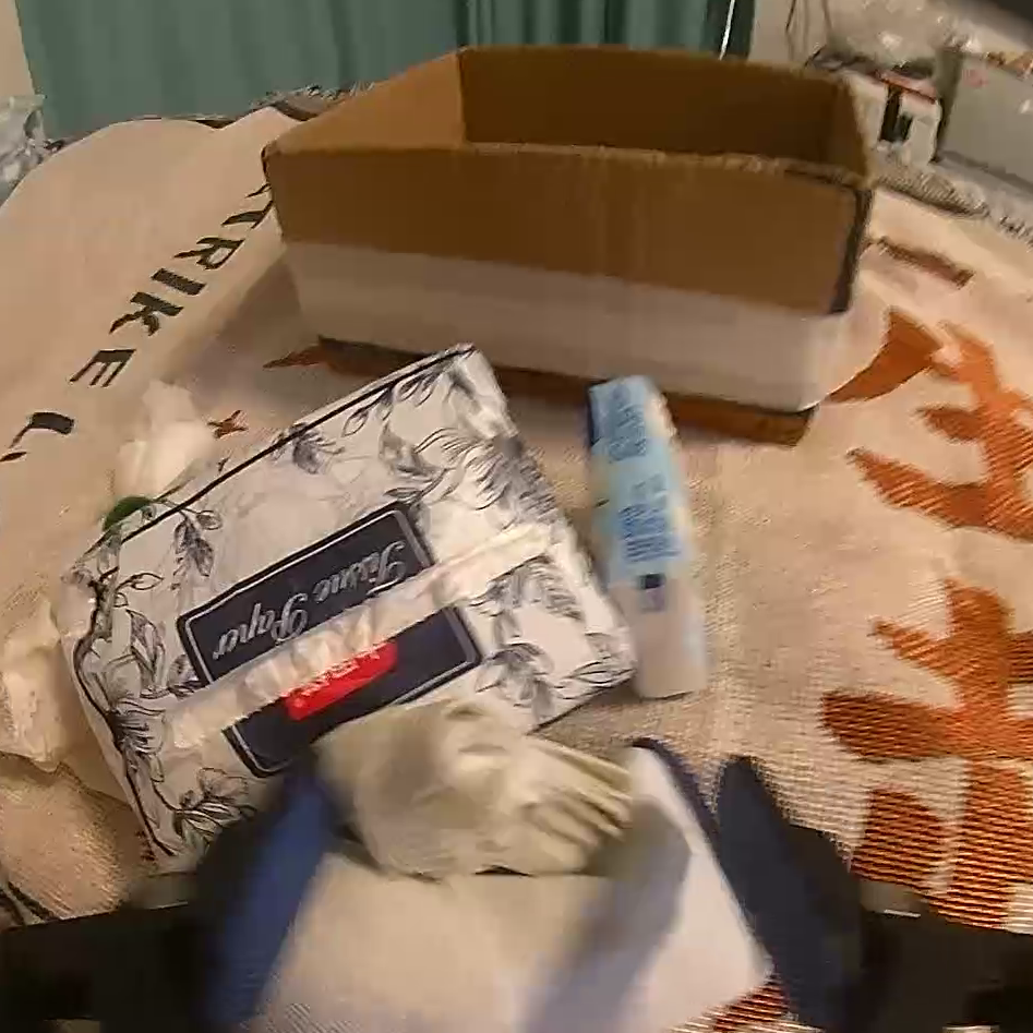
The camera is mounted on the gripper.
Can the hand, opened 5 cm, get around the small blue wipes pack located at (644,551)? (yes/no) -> yes
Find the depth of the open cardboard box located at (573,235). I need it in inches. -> 7.5 in
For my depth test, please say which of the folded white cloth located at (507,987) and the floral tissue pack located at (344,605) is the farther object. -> the floral tissue pack
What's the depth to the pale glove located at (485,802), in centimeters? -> 9.8 cm
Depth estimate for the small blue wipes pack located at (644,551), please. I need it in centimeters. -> 13.7 cm
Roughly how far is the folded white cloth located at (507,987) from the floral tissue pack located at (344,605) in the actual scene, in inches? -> 2.9 in
